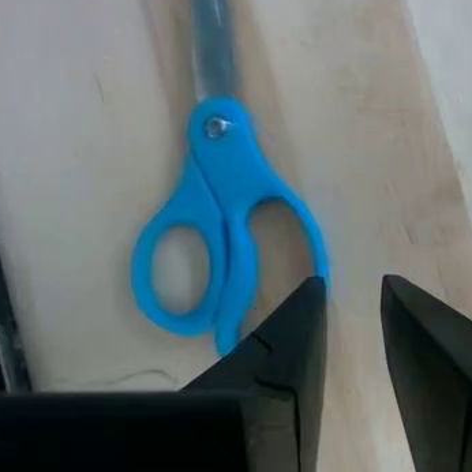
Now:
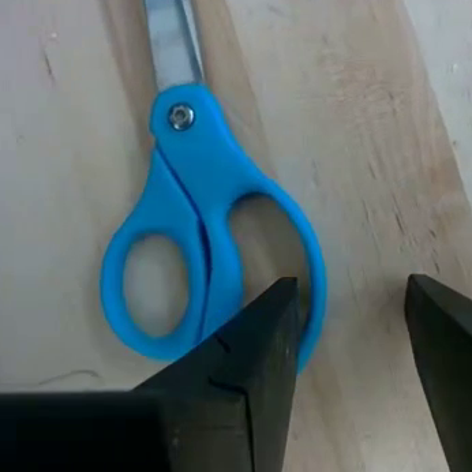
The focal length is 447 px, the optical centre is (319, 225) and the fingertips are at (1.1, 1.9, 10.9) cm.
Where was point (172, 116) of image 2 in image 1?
[207, 126]
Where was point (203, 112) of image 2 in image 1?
[235, 123]
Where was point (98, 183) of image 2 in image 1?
[136, 182]
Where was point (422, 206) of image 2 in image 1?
[428, 218]
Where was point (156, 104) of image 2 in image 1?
[193, 114]
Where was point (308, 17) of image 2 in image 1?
[333, 50]
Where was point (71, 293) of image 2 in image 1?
[106, 276]
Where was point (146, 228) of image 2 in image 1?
[176, 223]
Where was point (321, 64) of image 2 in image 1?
[343, 92]
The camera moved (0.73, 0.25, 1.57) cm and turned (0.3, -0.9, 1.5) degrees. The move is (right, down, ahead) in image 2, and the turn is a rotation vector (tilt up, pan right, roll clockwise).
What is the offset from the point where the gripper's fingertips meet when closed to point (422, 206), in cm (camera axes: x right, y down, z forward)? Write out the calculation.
In image 1: (428, 218)
Lens distortion: small
Corrected for the turn = (428, 218) rotated by (-0.3, 0.9, -1.5) degrees = (435, 217)
Parallax in x = 435 − 422 = 13 px
Pixels from centre = 435 − 319 = 116 px
Depth = (focal length × move right − pixels from centre × move ahead) ÷ parallax = (447 × 0.73 − 116 × 1.57) ÷ 13 = (326.31 − 182.12) ÷ 13 = 144.19 ÷ 13 = 11.1 cm
Right of the camera = (x − centre x) × depth ÷ focal length = (422 − 319) × 11.1 ÷ 447 = 2.6 cm
Down from the camera = (y − centre y) × depth ÷ focal length = (206 − 225) × 11.1 ÷ 447 = -0.5 cm
From the fingertips = (right, down, depth) − fingertips = (2.6, -0.5, 11.1) − (1.1, 1.9, 10.9) = (1.5, -2.4, 0.2) cm
If I closed now, would that point be between the fingertips? no
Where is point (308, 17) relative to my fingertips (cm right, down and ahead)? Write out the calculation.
In image 1: (333, 50)
Lens distortion: small
Corrected for the turn = (333, 50) rotated by (-0.3, 0.9, -1.5) degrees = (335, 52)
Parallax in y = 52 − 17 = 35 px
Pixels from centre = 52 − 225 = -173 px
Depth = (focal length × move down − pixels from centre × move ahead) ÷ parallax = (447 × 0.25 − (-173) × 1.57) ÷ 35 = (111.75 − (-271.61)) ÷ 35 = 383.36 ÷ 35 = 11.0 cm
Right of the camera = (x − centre x) × depth ÷ focal length = (308 − 319) × 11.0 ÷ 447 = -0.3 cm
Down from the camera = (y − centre y) × depth ÷ focal length = (17 − 225) × 11.0 ÷ 447 = -5.1 cm
From the fingertips = (right, down, depth) − fingertips = (-0.3, -5.1, 11.0) − (1.1, 1.9, 10.9) = (-1.4, -7.0, 0.1) cm
If I closed now, would that point be between the fingertips? no
